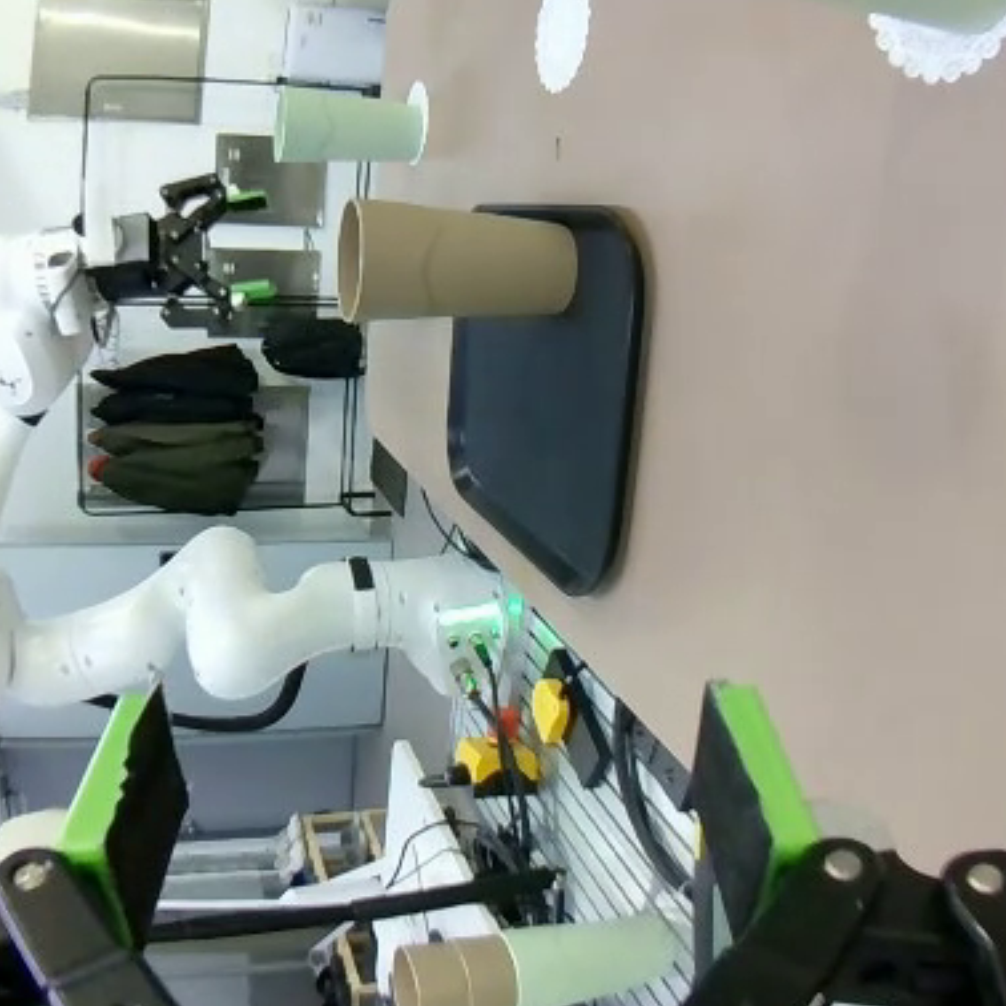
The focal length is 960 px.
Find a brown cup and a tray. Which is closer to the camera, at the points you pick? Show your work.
Brown cup: pixel (456, 262), depth ≈ 62.9 cm
Tray: pixel (560, 389), depth ≈ 69.4 cm
Depths: 62.9 < 69.4
Closer to the camera: brown cup
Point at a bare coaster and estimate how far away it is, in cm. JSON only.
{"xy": [560, 30], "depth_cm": 67.5}
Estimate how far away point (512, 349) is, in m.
0.787
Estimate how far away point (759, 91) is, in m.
0.449
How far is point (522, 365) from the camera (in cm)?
76.2
